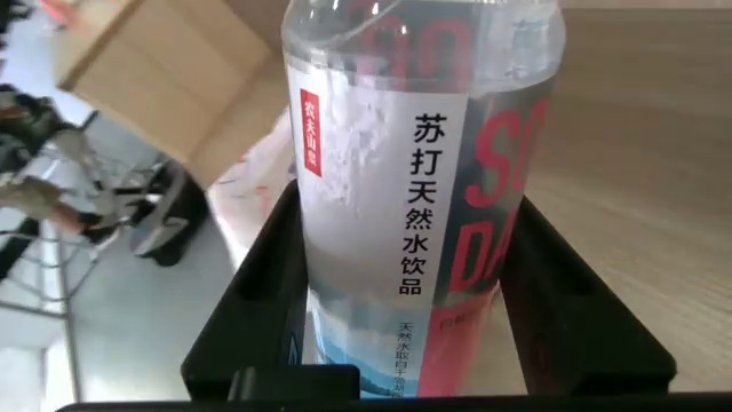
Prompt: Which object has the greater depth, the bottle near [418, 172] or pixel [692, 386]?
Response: Pixel [692, 386]

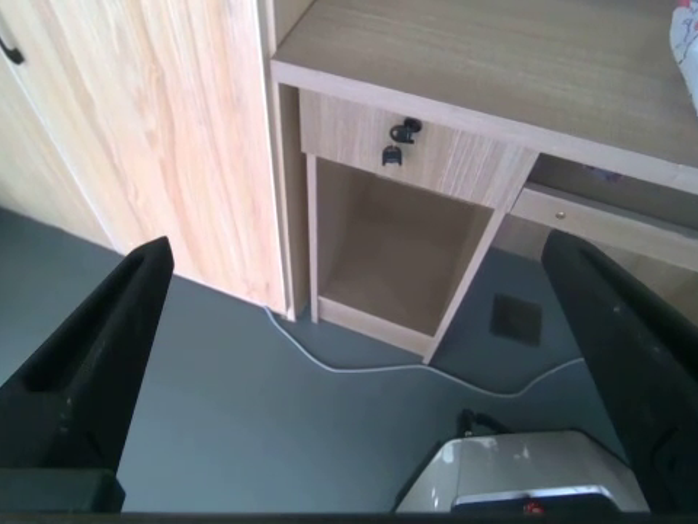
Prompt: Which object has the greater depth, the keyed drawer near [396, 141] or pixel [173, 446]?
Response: Pixel [173, 446]

